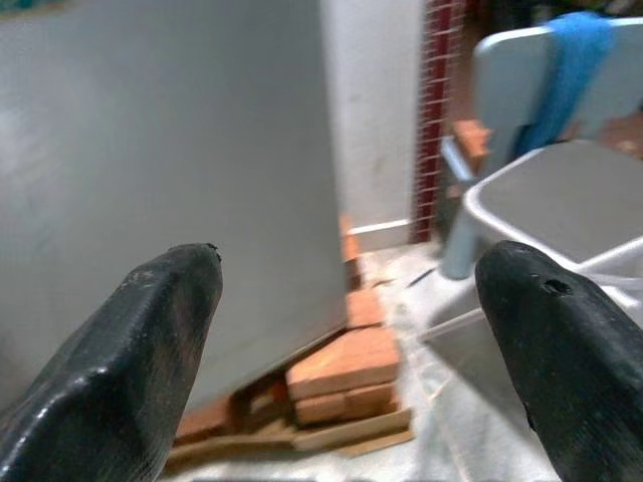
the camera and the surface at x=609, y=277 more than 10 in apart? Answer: Yep
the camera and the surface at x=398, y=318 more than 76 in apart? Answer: Nope
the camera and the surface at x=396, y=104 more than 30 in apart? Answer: Yep
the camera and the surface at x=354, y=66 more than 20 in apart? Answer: Yep
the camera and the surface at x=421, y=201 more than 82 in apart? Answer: Nope
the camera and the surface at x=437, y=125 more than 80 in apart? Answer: Nope
